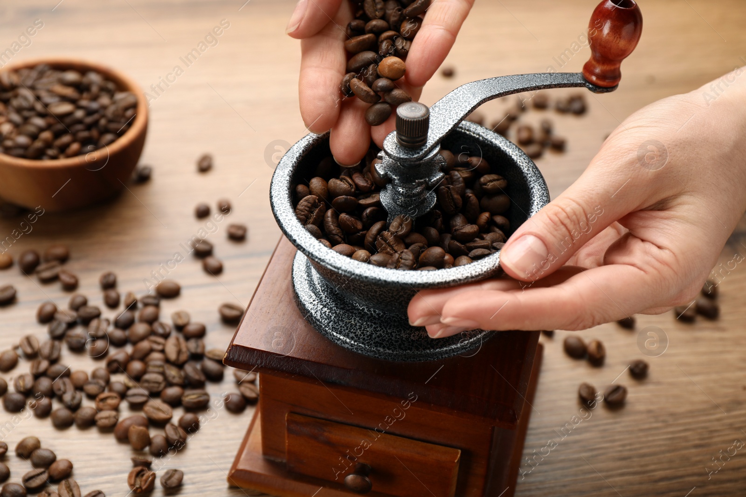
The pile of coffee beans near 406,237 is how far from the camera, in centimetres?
42
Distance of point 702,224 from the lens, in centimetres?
42
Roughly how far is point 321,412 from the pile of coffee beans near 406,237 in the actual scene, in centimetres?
9
